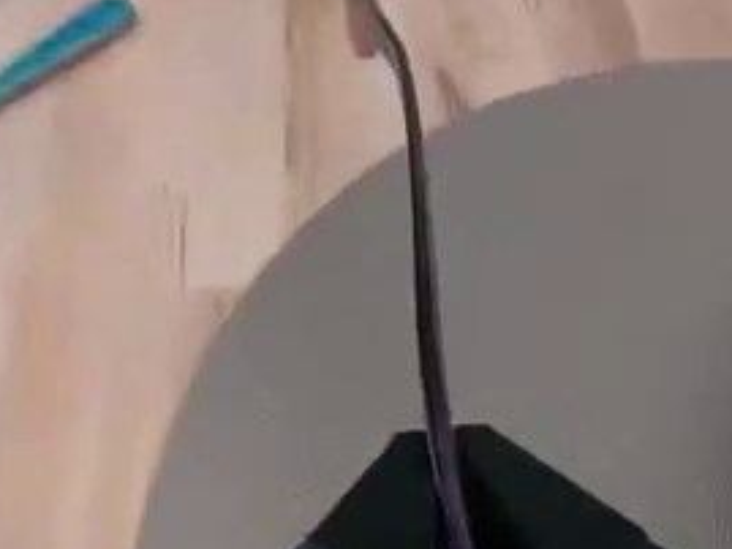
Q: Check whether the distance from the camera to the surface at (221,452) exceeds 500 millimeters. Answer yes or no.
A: No.
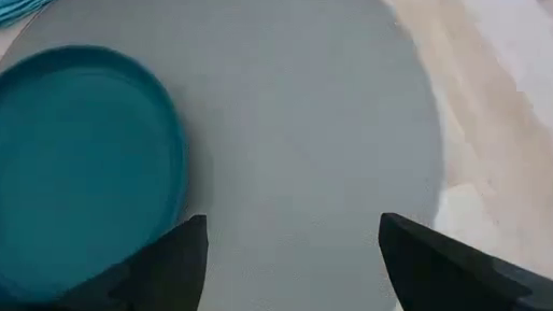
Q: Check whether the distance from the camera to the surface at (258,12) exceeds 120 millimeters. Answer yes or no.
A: Yes.
